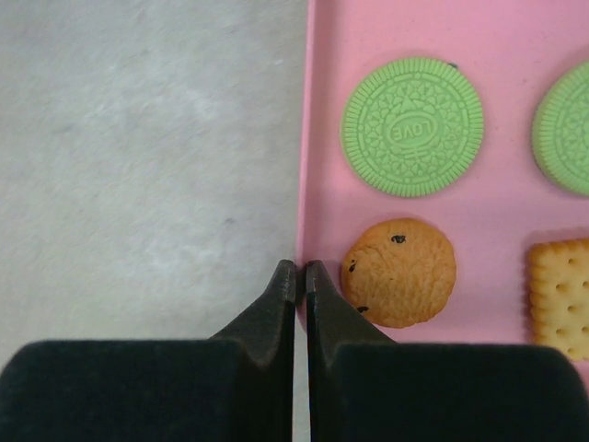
Input: what is distance of the spot at (258,291) to the camera
A) 16.2 centimetres B) 63.1 centimetres C) 25.5 centimetres D) 40.1 centimetres
Output: A) 16.2 centimetres
Input: what is distance of the spot at (398,199) to the camera
A) 29.0 centimetres B) 13.9 centimetres C) 20.0 centimetres
Output: B) 13.9 centimetres
Input: what is distance of the spot at (127,217) to the camera
A) 5.6 centimetres B) 16.2 centimetres C) 8.0 centimetres D) 11.4 centimetres
Output: B) 16.2 centimetres
Input: what is distance of the spot at (0,160) to the camera
A) 16.3 centimetres B) 30.0 centimetres C) 4.8 centimetres D) 8.8 centimetres
Output: A) 16.3 centimetres
Input: what is distance of the spot at (16,282) to the camera
A) 17.9 centimetres B) 8.0 centimetres C) 12.0 centimetres D) 26.8 centimetres
Output: A) 17.9 centimetres
